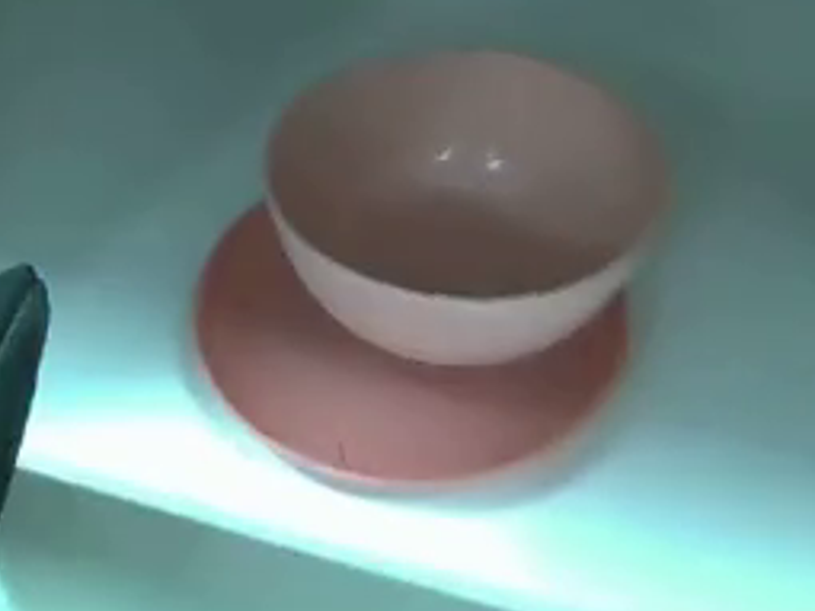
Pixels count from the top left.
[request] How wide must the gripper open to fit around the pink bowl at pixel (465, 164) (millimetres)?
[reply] 142 mm.
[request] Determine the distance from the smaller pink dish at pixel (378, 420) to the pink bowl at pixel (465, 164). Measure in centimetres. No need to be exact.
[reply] 12 cm.
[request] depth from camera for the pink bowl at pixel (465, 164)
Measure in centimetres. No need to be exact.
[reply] 43 cm.
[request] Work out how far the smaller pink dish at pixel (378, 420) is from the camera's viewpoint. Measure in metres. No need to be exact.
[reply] 0.38 m.
